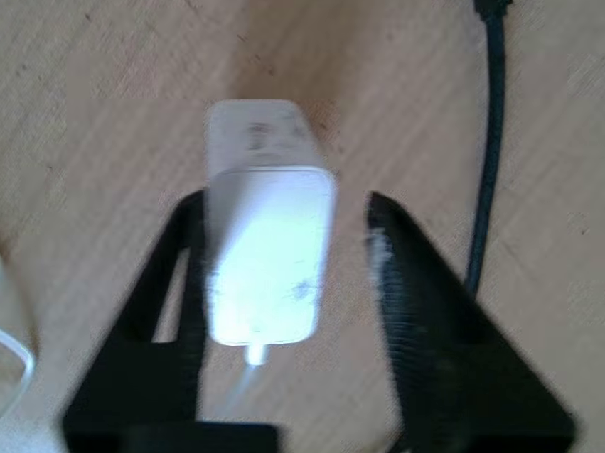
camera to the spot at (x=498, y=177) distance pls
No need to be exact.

roughly 18 cm

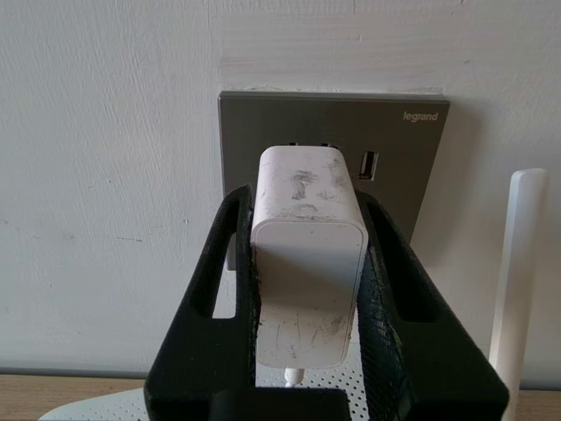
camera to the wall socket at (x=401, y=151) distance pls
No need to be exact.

roughly 16 cm

